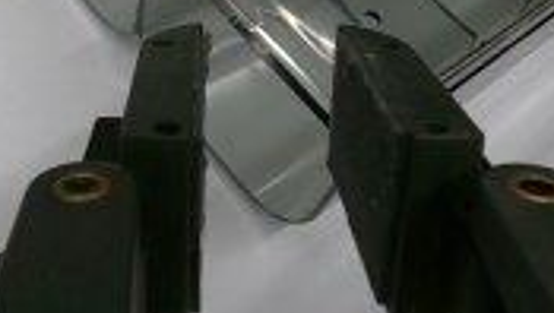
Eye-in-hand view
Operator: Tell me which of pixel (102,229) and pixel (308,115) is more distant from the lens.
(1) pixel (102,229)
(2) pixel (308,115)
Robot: 2
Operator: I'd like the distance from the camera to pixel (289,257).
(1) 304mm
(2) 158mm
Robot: 2
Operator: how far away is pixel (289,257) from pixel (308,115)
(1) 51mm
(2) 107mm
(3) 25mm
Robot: 1
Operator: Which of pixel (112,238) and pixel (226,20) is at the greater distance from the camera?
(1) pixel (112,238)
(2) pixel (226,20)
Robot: 2
